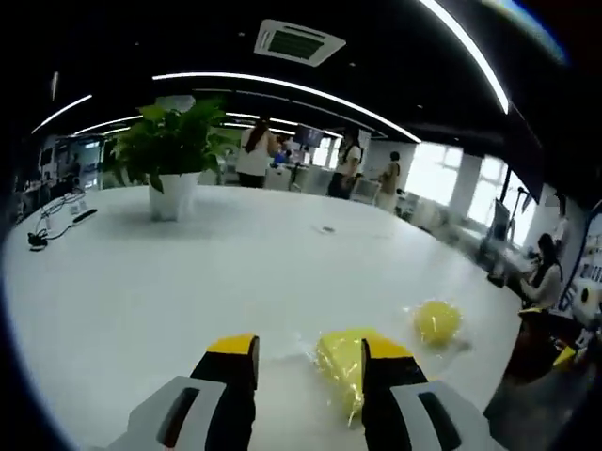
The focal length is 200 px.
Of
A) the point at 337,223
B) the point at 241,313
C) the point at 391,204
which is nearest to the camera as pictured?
the point at 241,313

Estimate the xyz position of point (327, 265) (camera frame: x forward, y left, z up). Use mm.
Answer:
(406, -34, -40)

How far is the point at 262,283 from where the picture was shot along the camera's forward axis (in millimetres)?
306

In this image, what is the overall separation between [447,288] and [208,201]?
79.9 cm

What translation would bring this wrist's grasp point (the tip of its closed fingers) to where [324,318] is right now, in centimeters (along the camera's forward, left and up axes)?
(13.9, -2.0, -5.0)

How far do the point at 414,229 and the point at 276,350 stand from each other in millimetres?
981

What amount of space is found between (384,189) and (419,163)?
2.463 metres

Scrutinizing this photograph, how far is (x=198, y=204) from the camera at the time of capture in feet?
1.949

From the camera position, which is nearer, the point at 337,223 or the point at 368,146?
the point at 337,223

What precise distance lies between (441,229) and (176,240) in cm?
496.3

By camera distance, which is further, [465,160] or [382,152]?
[382,152]

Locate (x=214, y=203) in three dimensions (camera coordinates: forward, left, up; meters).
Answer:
(0.636, 0.339, 0.149)

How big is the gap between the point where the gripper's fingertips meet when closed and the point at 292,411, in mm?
101

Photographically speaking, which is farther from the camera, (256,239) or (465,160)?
(465,160)

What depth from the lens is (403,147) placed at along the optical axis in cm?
502.2

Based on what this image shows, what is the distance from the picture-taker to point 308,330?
0.237m

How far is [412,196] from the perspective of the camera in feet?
14.458

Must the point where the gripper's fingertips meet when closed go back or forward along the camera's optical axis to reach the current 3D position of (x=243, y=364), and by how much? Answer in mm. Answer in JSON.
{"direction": "back", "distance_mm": 50}

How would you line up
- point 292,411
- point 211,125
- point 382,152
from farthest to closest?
point 382,152
point 211,125
point 292,411

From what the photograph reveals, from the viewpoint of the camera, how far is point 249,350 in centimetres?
8.5

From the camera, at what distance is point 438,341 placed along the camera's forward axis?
22.9 centimetres

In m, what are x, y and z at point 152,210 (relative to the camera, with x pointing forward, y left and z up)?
(0.409, 0.429, 0.094)

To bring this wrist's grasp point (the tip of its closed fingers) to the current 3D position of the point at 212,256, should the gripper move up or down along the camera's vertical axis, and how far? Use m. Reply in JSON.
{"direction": "up", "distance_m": 0.030}

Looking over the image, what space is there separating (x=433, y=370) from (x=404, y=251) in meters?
0.456

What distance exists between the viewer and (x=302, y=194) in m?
1.103

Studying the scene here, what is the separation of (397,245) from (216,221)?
56.6cm

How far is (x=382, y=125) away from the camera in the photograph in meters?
4.825
